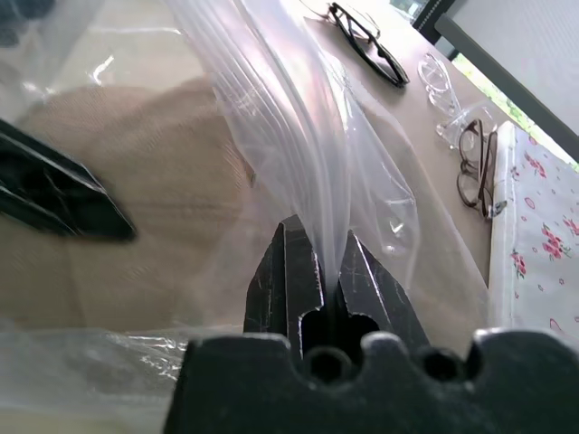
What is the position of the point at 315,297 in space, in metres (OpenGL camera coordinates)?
(0.006, -0.015, -0.067)

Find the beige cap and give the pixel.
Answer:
(136, 171)

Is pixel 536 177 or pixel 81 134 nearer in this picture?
pixel 81 134

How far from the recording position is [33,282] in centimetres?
14.0

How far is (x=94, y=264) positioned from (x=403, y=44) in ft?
1.650

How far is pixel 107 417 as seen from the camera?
131 millimetres

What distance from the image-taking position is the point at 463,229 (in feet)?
1.061

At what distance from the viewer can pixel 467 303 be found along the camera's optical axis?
257 millimetres

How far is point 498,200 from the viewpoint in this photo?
0.349 metres

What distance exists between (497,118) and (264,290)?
0.508 m

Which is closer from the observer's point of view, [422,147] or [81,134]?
[81,134]

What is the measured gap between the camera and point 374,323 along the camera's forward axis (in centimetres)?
6.4

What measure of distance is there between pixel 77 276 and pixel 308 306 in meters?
0.121

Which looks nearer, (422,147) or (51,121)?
(51,121)

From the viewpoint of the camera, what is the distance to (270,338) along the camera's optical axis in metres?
0.061

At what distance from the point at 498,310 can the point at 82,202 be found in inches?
10.66

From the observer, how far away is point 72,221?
0.486 ft

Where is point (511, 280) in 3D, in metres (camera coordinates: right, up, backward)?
(0.174, -0.051, -0.272)
